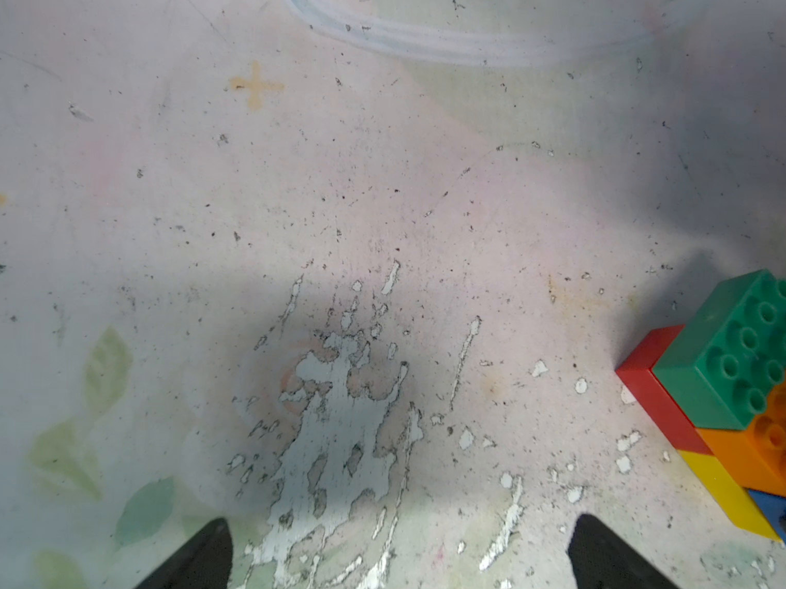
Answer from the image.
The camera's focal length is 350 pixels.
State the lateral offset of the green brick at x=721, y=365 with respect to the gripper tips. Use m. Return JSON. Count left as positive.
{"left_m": -0.123}

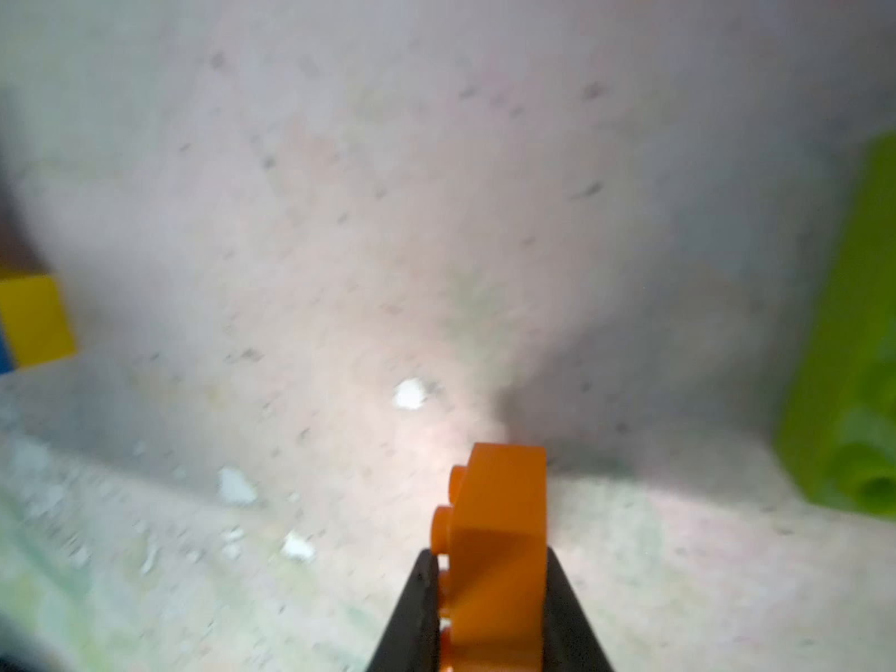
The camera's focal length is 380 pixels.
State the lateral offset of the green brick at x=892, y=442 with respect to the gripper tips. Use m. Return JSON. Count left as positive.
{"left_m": -0.071}

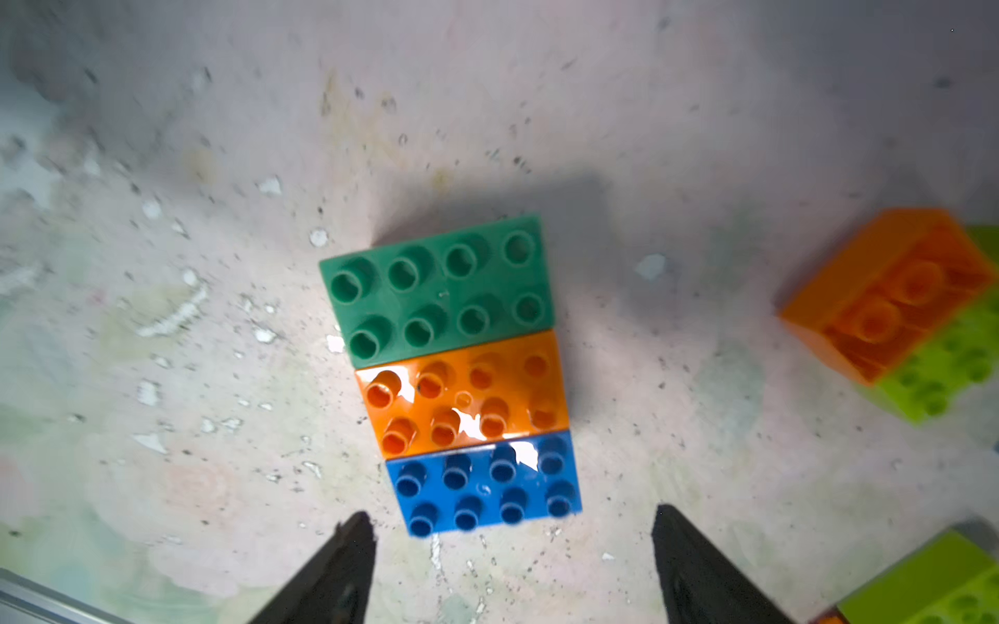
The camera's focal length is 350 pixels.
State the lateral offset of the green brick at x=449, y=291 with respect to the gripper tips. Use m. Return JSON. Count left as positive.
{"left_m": 0.016}

